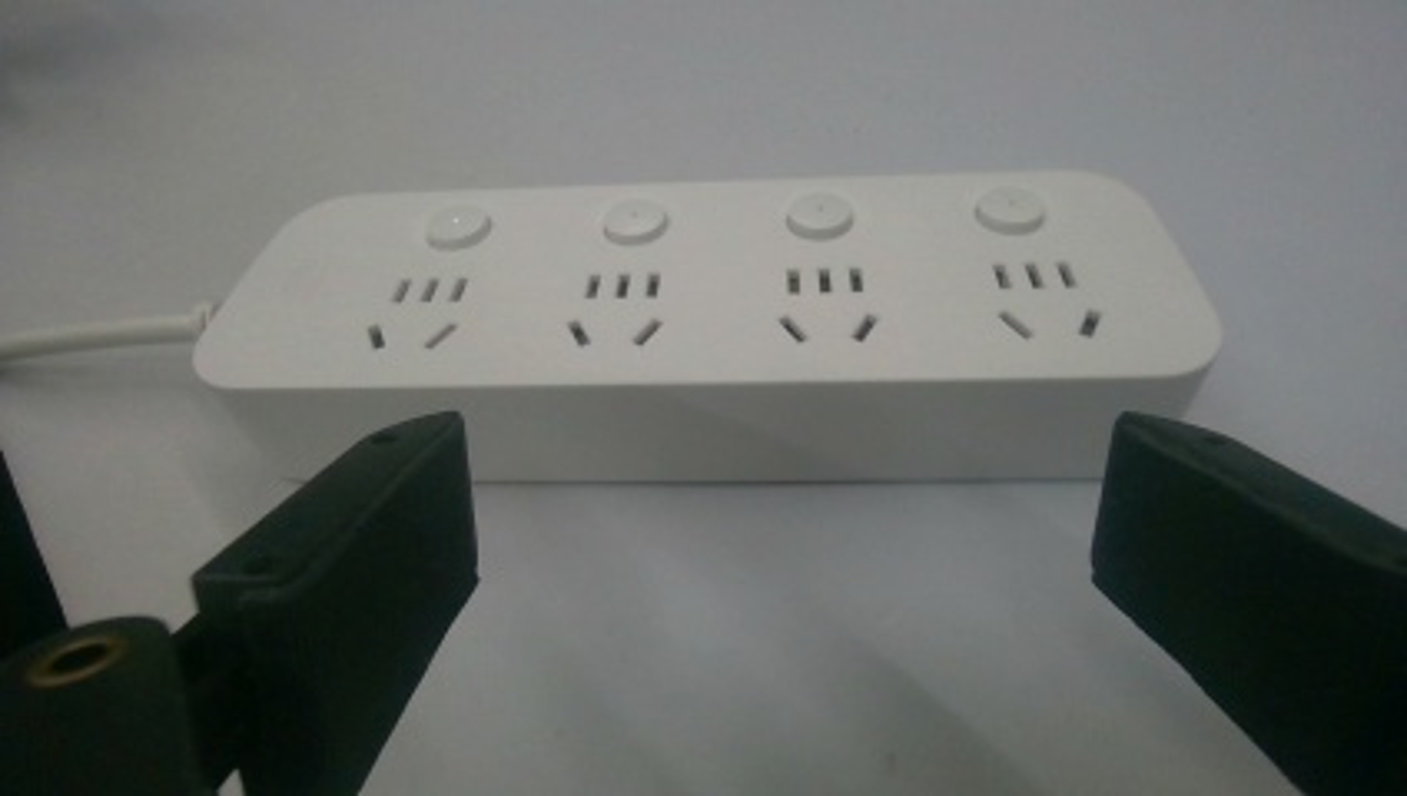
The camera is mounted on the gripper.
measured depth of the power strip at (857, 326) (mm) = 138
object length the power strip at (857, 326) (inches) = 7.8
